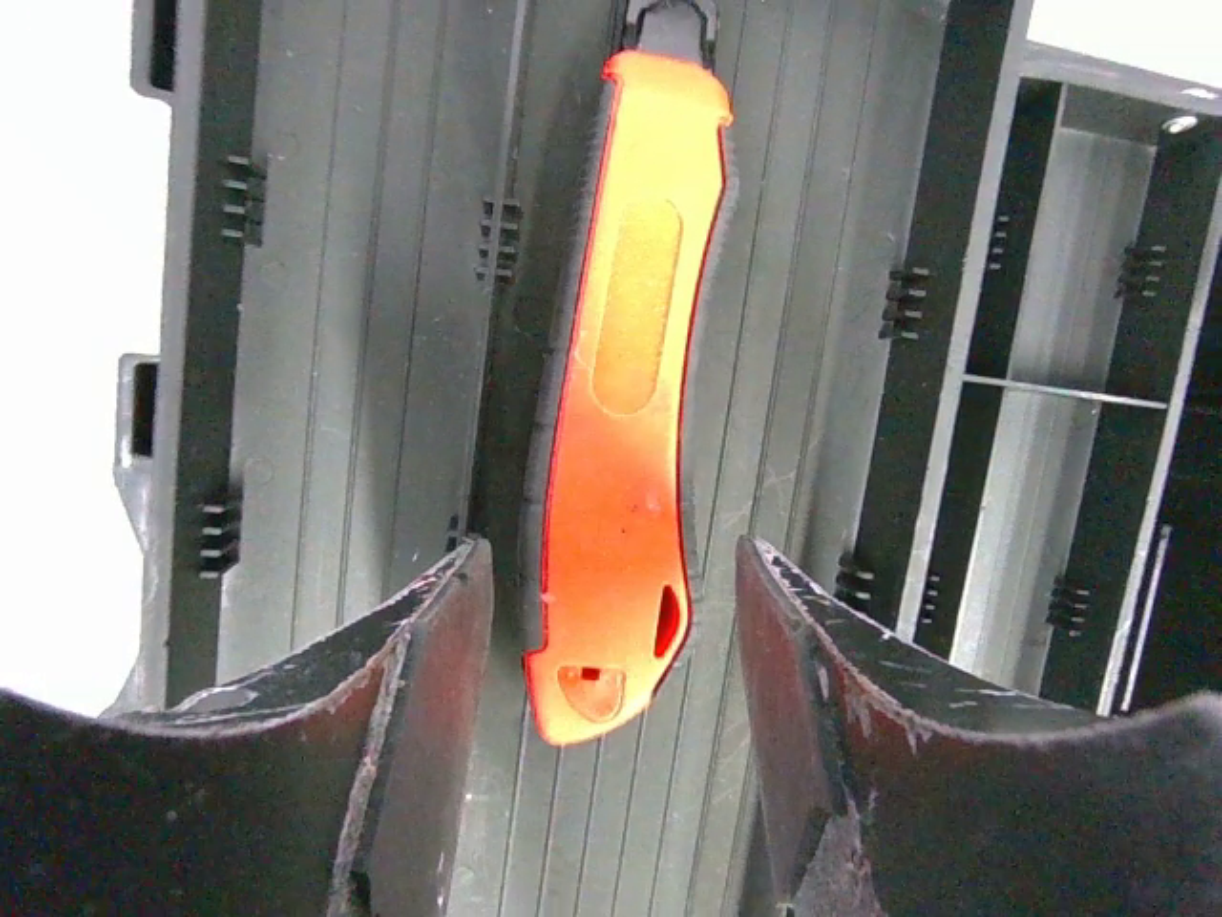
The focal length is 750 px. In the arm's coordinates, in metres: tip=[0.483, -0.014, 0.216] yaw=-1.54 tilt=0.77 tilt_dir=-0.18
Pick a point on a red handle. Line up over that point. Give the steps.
Red handle: at (631, 344)
Going straight down, the gripper lands at: (608, 553)
Offset right in the picture ≈ 0.005 m
Offset up in the picture ≈ 0.042 m
Picture right, in the arm's axes = (cos(yaw), sin(yaw)) = (cos(-1.54), sin(-1.54)) = (0.031, -1.000)
Picture up, in the arm's axes = (-sin(yaw), cos(yaw)) = (1.000, 0.031)
Move = offset right * picture right + offset up * picture up = 0.005 * (0.031, -1.000) + 0.042 * (1.000, 0.031) = (0.042, -0.004) m
Goal = tip + move = (0.483, -0.014) + (0.042, -0.004) = (0.525, -0.018) m
Length of the move = sqrt(0.042^2 + (-0.004)^2) = 0.042 m
Lined up before the move (within 0.02 m)? 0.042 >= 0.02, so no
